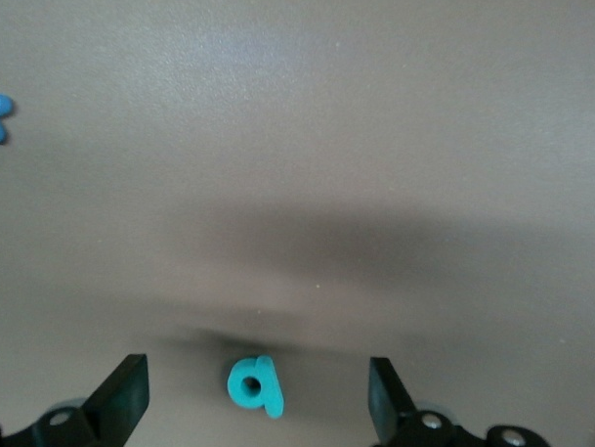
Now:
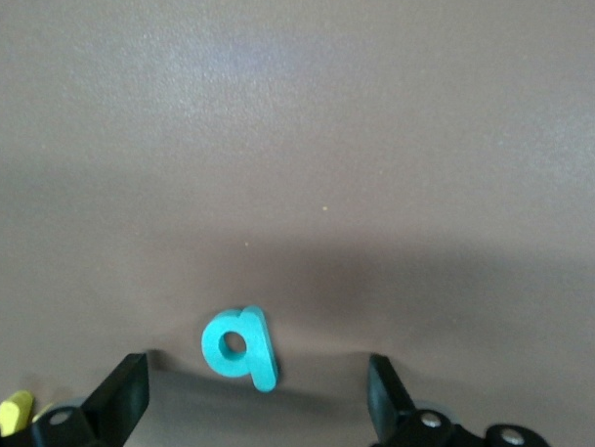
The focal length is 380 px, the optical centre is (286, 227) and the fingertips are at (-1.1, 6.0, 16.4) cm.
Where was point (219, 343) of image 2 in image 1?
[241, 385]
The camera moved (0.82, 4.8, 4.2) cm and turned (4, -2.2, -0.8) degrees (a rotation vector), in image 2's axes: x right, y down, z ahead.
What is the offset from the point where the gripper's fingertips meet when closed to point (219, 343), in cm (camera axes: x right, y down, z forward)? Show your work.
In image 1: (241, 385)
Lens distortion: small
Without the rotation = (241, 385) rotated by (-4, 2.2, 0.8) degrees = (252, 416)
Parallax in y = 416 - 343 = 73 px
Pixels from centre = 416 - 227 = 189 px
Depth = (focal length * move down - pixels from centre * move ahead) / parallax = (380 * 4.8 - 189 * 4.2) / 73 = (1824 - 793.8) / 73 = 1030.2 / 73 = 14.1 cm
Right of the camera = (x - centre x) * depth / focal length = (219 - 286) * 14.1 / 380 = -2.5 cm
Down from the camera = (y - centre y) * depth / focal length = (343 - 227) * 14.1 / 380 = 4.3 cm
Offset = (right, down, depth) - fingertips = (-2.5, 4.3, 14.1) - (-1.1, 6.0, 16.4) = (-1.4, -1.7, -2.3) cm
Between the fingers? no
